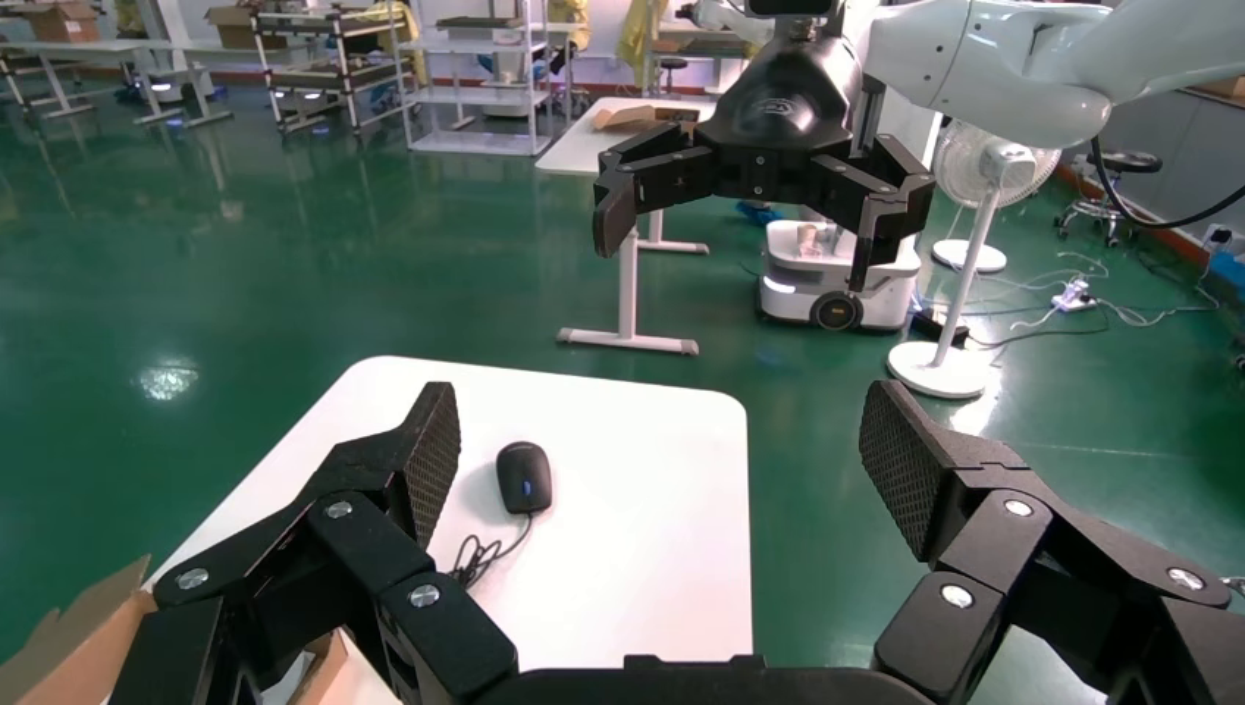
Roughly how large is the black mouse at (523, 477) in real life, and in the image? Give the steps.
Physical size ≈ 7.6 cm
Edge pixels: (519, 443), (529, 512)
Size in pixels = sqrt((529 - 519)^2 + (512 - 443)^2) = 70 px
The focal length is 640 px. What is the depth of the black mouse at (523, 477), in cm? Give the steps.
Distance from the camera = focal length * physical size / size in pixels = 640 * 7.6 / 70 = 69.5 cm
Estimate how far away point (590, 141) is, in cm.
198.4
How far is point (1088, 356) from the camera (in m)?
2.222
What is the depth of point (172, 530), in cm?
154.5
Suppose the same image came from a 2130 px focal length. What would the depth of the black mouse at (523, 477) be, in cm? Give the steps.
Distance from the camera = focal length * physical size / size in pixels = 2130 * 7.6 / 70 = 231.3 cm
